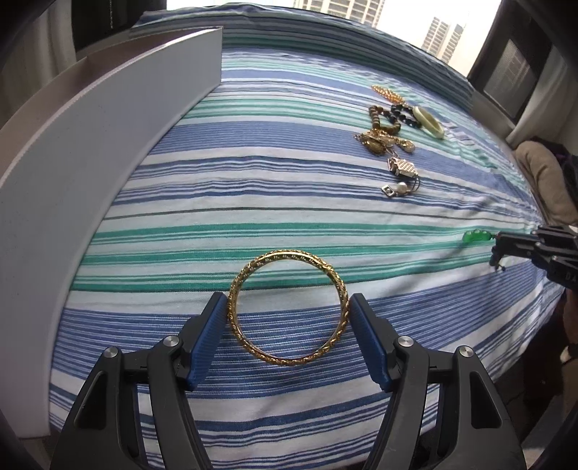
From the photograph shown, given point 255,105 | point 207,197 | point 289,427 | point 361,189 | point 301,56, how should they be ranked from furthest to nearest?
point 301,56, point 255,105, point 361,189, point 207,197, point 289,427

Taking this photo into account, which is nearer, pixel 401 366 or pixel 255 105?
pixel 401 366

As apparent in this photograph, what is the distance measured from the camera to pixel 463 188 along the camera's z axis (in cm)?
24.3

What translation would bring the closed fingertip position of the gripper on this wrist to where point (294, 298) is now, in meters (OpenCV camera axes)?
(0.005, 0.003, 0.007)

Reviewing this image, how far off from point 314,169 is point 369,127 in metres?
0.141

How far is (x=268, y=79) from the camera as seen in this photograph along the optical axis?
0.297 m

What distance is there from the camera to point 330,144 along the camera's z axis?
0.223m

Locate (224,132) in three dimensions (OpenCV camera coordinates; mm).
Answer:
(-66, -112, 209)

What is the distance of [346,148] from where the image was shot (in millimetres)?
225

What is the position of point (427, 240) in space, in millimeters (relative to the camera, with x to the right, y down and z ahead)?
(132, 1, 180)

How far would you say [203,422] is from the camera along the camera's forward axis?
8.8cm

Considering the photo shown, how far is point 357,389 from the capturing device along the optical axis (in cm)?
11.2

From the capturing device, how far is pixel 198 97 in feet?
0.757

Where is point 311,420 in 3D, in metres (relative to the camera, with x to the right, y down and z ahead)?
(0.014, 0.107, 0.100)

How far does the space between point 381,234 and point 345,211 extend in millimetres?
36

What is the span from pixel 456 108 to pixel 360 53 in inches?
15.94

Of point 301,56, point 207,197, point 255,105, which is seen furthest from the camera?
point 301,56

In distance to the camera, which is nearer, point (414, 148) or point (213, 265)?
point (213, 265)

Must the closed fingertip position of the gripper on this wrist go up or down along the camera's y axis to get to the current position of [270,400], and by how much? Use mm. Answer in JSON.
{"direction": "down", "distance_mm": 57}

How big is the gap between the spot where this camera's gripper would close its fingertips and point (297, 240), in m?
0.044

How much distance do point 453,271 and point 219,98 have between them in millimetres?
341

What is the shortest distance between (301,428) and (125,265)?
0.513 feet

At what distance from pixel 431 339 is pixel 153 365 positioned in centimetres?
17.8

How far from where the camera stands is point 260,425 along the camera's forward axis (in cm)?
9.4

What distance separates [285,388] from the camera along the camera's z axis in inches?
4.24

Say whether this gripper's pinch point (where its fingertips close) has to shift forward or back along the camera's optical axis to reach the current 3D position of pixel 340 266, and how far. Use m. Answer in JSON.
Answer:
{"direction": "forward", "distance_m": 0.023}
